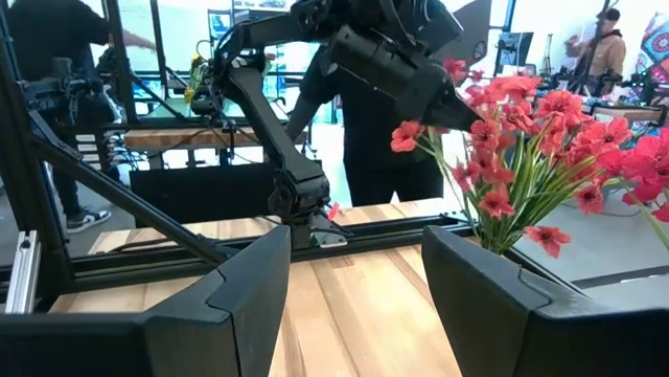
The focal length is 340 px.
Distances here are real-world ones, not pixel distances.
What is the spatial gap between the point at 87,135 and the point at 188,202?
889mm

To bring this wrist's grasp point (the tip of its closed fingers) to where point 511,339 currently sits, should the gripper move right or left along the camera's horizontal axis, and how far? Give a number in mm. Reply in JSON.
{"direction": "right", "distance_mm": 23}

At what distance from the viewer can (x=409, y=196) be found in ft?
3.465

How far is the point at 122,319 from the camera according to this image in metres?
0.035

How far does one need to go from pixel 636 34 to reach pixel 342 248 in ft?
13.256

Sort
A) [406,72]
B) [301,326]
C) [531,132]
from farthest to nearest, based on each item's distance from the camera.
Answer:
[301,326]
[406,72]
[531,132]

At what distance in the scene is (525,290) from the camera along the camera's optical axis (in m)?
0.065

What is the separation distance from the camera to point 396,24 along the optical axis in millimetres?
374

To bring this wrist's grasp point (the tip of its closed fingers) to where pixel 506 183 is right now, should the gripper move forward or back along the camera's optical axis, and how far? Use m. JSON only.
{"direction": "forward", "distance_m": 0.211}

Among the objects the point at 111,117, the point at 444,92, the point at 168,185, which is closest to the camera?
the point at 444,92

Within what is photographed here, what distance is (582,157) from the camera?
0.876 feet

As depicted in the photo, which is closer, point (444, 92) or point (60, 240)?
point (444, 92)

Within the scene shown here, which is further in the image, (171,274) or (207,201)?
(207,201)

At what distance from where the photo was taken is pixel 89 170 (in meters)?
0.450

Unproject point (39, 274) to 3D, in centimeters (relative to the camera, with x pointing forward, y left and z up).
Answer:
(46.1, 40.4, -12.3)

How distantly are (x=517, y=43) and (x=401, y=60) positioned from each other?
3.896 meters

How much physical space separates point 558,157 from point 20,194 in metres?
0.607

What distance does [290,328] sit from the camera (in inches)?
17.48

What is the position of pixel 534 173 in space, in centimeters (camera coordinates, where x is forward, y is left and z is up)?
(31.2, -18.6, 1.1)

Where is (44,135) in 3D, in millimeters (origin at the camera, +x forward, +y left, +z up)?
(421, 362, 62)

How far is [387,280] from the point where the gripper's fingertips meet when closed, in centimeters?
46.4

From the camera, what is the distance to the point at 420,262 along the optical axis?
1.961 feet

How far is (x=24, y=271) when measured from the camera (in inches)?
16.87

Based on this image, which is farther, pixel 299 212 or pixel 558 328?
pixel 299 212

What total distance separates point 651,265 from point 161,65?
3315mm

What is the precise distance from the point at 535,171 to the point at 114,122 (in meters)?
1.676

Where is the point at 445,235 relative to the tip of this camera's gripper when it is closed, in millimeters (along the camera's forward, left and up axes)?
(-14, -21, 4)
